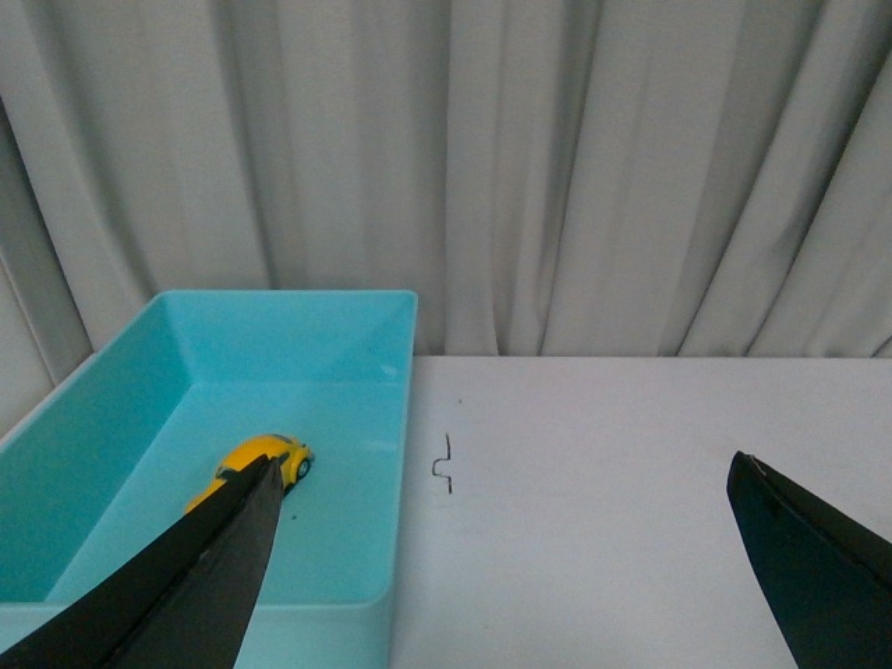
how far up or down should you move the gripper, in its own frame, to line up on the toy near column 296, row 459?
down 227 mm
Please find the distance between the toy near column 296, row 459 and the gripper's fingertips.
around 362 mm
